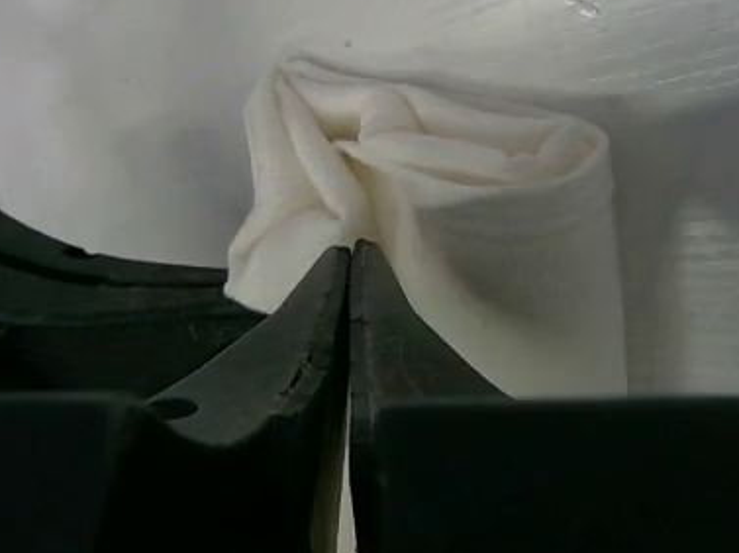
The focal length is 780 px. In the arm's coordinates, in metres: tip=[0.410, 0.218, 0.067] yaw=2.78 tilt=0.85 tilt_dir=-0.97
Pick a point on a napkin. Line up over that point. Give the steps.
Napkin: at (485, 216)
Where the gripper would land: (391, 240)
Offset right in the picture ≈ 0.021 m
Offset up in the picture ≈ 0.012 m
Picture right, in the arm's axes = (cos(yaw), sin(yaw)) = (cos(2.78), sin(2.78)) = (-0.935, 0.354)
Picture up, in the arm's axes = (-sin(yaw), cos(yaw)) = (-0.354, -0.935)
Move = offset right · picture right + offset up · picture up = 0.021 · (-0.935, 0.354) + 0.012 · (-0.354, -0.935) = (-0.024, -0.004) m
Goal = tip + move = (0.410, 0.218) + (-0.024, -0.004) = (0.386, 0.214) m
Length of the move = √((-0.024)² + (-0.004)²) = 0.024 m
Lined up before the move (within 0.02 m)? 0.024 ≥ 0.02, so no
